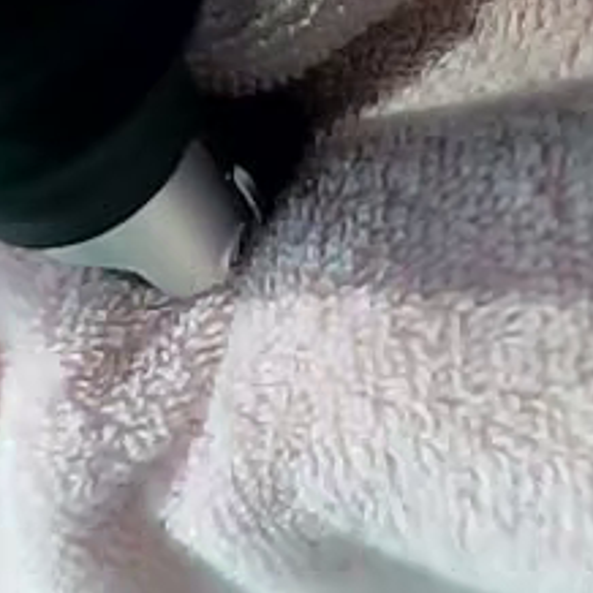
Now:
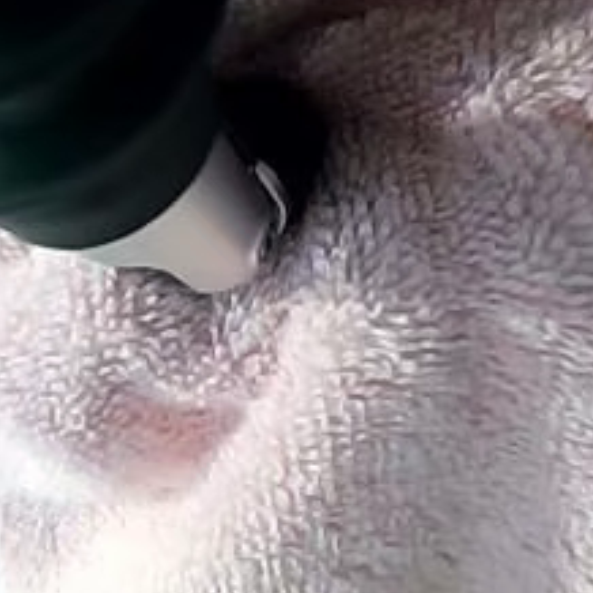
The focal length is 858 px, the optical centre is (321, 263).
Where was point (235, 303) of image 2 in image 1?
moved
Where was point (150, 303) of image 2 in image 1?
moved
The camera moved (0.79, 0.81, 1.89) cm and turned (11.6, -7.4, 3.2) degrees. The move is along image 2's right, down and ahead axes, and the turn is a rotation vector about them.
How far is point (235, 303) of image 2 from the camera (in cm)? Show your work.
Match in image 1: it moved, so can't triangulate
Depth by eye ≈ 9.2 cm
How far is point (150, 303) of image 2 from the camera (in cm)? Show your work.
Match in image 1: it moved, so can't triangulate
Depth by eye ≈ 9.3 cm
